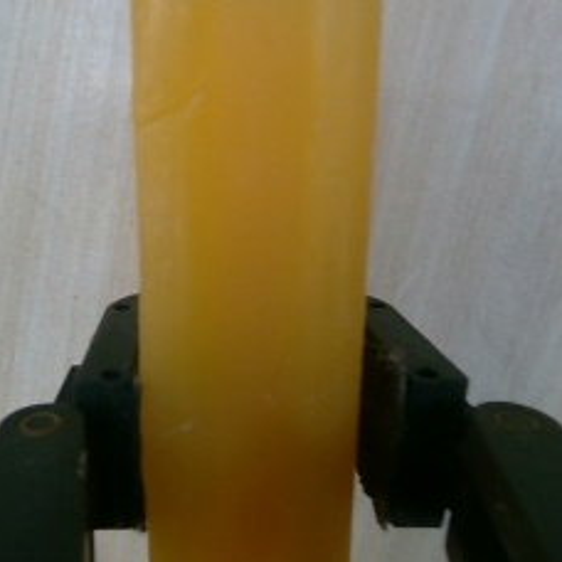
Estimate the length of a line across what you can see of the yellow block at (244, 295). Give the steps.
Physical size ~ 3.1 cm
Edge pixels: (141, 295), (363, 295)
Apparent size = 363 - 141 = 222 px
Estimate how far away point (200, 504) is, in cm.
7.6
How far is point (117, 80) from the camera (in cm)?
13.2
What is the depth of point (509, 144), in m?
0.130
